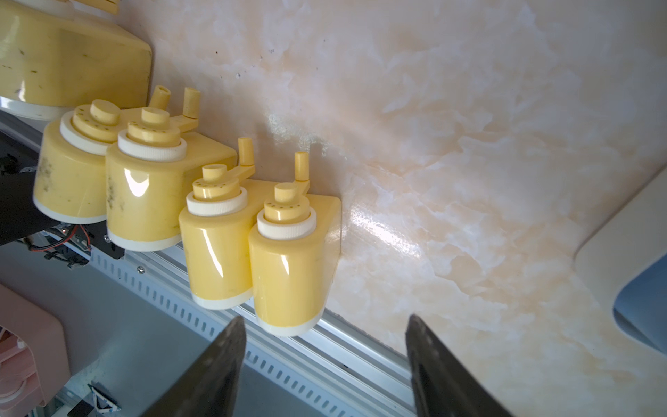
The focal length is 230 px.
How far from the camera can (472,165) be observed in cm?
16.5

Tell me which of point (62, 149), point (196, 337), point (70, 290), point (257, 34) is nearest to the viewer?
point (62, 149)

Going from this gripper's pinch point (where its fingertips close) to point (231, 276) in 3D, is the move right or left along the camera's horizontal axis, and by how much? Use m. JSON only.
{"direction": "left", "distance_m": 0.058}

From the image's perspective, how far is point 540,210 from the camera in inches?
6.43

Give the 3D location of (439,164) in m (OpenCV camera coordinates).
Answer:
(0.083, -0.026, 0.170)

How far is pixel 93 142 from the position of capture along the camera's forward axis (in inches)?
5.64

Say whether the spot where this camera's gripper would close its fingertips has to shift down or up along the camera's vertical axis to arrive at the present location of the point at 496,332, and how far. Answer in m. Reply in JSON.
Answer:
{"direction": "down", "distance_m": 0.054}

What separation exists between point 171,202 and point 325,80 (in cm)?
13.1

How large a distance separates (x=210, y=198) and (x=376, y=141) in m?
0.12

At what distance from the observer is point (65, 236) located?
291 millimetres

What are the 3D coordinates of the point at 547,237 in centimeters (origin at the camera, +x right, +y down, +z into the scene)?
(15.9, 2.4, 16.8)

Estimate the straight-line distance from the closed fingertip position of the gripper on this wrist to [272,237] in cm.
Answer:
5.5

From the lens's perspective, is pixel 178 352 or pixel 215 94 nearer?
pixel 215 94

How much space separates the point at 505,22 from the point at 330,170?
13.8 cm

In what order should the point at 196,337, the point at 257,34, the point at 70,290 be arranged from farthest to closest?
the point at 70,290
the point at 196,337
the point at 257,34

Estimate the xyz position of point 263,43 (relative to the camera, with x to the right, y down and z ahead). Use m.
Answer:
(-0.047, -0.110, 0.174)

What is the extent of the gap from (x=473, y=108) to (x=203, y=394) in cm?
19.3

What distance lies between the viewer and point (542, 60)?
0.14 metres

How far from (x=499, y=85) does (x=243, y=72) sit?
181 mm

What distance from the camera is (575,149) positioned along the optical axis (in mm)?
148

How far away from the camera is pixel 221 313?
11.03 inches

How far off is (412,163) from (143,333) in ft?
1.35

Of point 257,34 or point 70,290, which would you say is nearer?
point 257,34

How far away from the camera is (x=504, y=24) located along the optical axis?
0.453 feet

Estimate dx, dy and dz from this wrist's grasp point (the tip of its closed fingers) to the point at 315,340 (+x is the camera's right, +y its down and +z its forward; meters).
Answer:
(-0.013, 0.092, 0.161)

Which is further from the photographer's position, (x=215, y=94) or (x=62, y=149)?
(x=215, y=94)

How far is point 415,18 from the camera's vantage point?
0.15m
